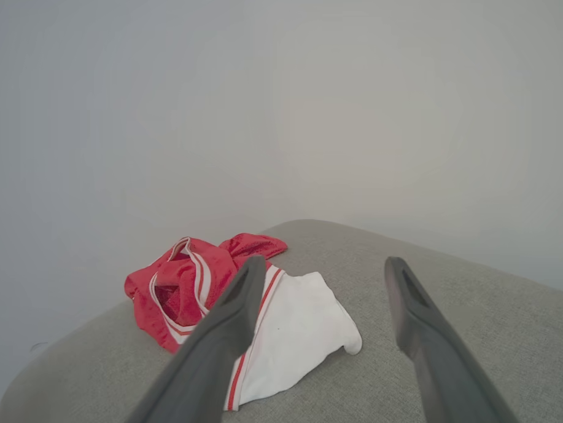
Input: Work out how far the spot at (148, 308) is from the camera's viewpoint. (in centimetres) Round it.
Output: 35 cm
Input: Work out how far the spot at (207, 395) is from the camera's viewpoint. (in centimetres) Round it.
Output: 7 cm
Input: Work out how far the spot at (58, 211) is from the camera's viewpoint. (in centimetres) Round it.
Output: 78 cm
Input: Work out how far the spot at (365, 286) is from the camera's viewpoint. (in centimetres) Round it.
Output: 34 cm
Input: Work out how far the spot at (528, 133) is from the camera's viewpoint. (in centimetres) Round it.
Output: 33 cm
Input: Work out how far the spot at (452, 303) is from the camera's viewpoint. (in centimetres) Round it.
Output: 29 cm
